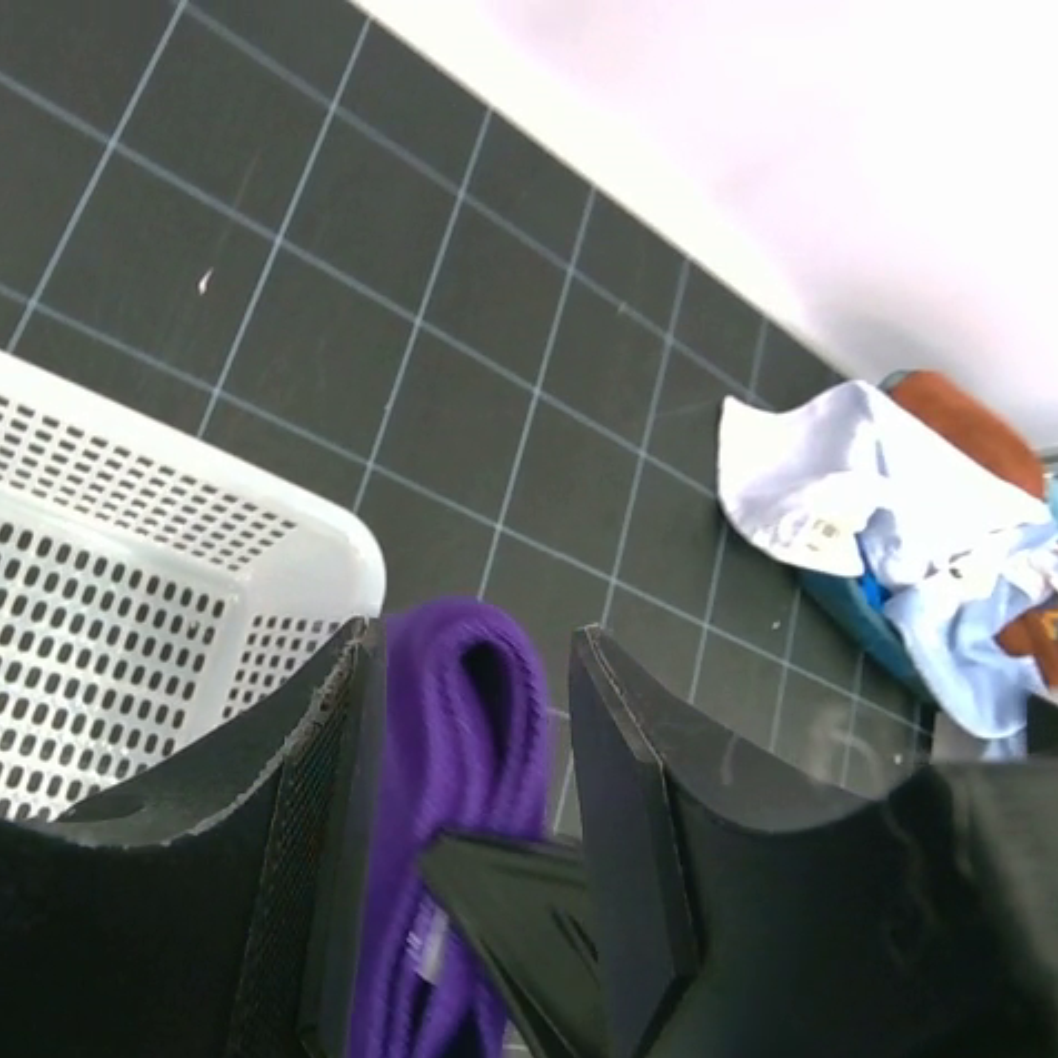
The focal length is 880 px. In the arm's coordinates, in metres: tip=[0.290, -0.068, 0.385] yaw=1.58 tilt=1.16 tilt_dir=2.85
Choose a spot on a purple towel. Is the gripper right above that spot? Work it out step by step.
Purple towel: at (414, 756)
Where the gripper would land: (83, 683)
Error right in the image ≈ 0.026 m
Error up in the image ≈ -0.022 m
Image right, in the arm's axes = (cos(yaw), sin(yaw)) = (cos(1.58), sin(1.58)) = (-0.009, 1.000)
Image up, in the arm's axes = (-sin(yaw), cos(yaw)) = (-1.000, -0.009)
Move = error right × image right + error up × image up = 0.026 × (-0.009, 1.000) + (-0.022) × (-1.000, -0.009) = (0.022, 0.026) m
Goal = tip + move = (0.290, -0.068) + (0.022, 0.026) = (0.312, -0.042) m
Distance to move = √(0.022² + 0.026²) = 0.034 m
Lined up (within 0.02 m)? 0.034 ≥ 0.02, so no
